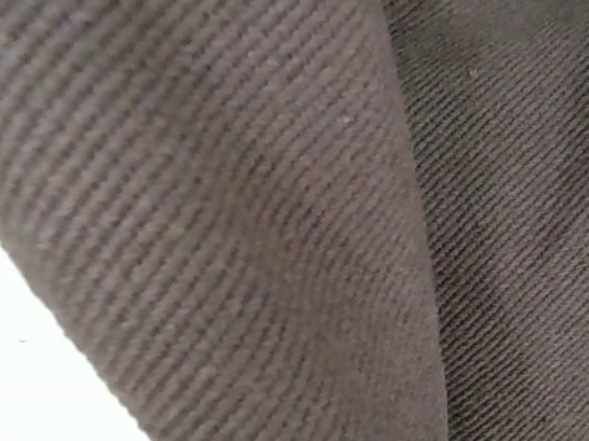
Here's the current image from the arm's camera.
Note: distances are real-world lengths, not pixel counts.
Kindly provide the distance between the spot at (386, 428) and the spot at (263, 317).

Around 2.0 cm.

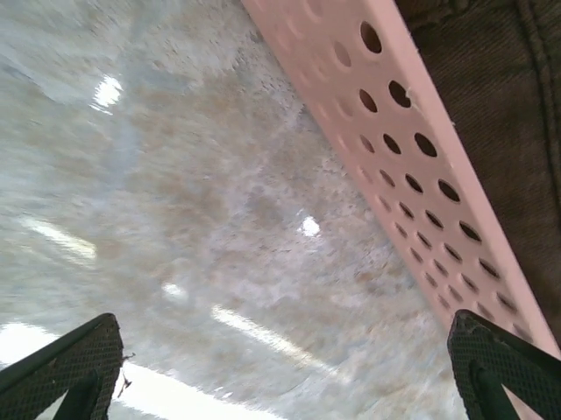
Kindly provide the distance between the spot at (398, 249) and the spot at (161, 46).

Around 13.8 cm.

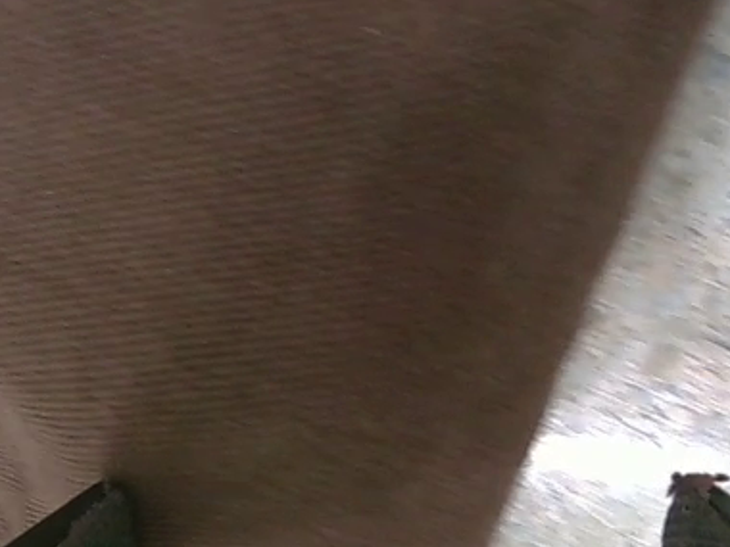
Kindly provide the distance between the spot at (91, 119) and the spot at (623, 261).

Around 7.9 cm.

